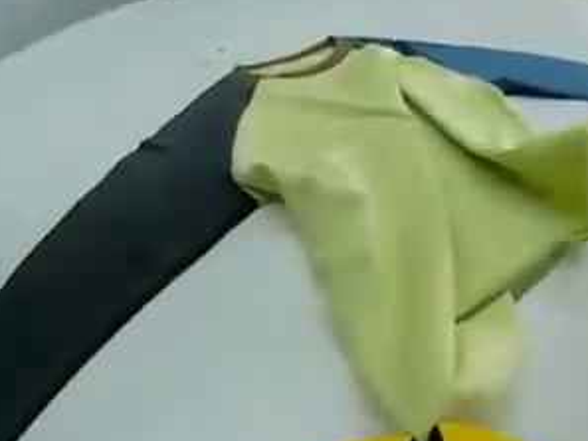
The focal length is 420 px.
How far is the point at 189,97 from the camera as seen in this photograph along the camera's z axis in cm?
40.8

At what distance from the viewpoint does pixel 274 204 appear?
272 millimetres

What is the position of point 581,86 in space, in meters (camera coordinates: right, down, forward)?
(0.310, -0.159, 0.372)

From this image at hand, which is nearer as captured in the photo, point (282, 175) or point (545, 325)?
point (545, 325)

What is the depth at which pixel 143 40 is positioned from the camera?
603 millimetres

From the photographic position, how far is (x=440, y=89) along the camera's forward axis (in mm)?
352

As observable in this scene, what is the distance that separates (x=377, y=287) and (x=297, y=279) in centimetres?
5.0

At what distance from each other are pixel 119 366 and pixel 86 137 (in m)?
0.272

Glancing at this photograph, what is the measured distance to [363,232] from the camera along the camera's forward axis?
0.217 m

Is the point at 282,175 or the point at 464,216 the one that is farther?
the point at 282,175

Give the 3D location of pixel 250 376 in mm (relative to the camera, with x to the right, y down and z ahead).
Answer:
(-23, 72, 188)

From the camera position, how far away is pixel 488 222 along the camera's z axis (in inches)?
8.84

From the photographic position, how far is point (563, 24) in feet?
1.832

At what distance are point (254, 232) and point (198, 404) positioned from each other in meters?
0.110

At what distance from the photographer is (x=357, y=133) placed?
31.6 cm

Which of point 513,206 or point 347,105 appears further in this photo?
point 347,105

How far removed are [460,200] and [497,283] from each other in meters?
0.068

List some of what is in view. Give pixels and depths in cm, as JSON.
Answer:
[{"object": "shirt", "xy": [396, 192], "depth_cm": 24.8}]
